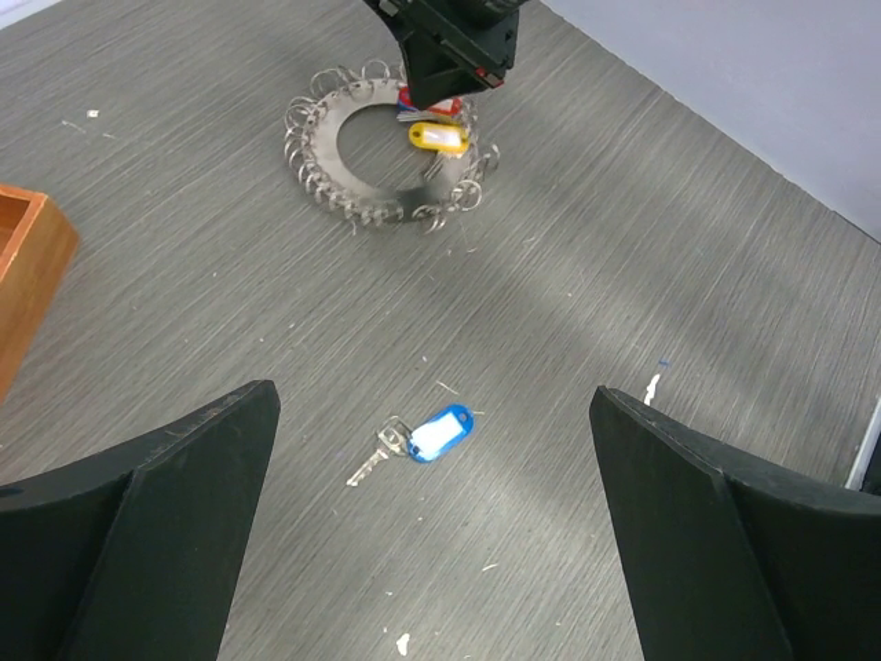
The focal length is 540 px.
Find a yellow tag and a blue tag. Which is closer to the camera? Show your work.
Yellow tag: pixel (448, 138), depth: about 42.9 cm
Blue tag: pixel (438, 434), depth: about 34.6 cm
Comparison: 34.6 < 42.9
Answer: blue tag
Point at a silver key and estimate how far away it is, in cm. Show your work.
Position in the image: (393, 437)
Edges: (356, 485), (406, 427)
Apparent span = sqrt((406 - 356)^2 + (485 - 427)^2) = 77 px
True span: about 4.7 cm
Distance from the camera = focal length * true span / apparent span = 540 * 4.7 / 77 = 33.0 cm
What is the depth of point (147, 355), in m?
0.34
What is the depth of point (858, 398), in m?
0.42
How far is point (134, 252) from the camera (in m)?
0.36
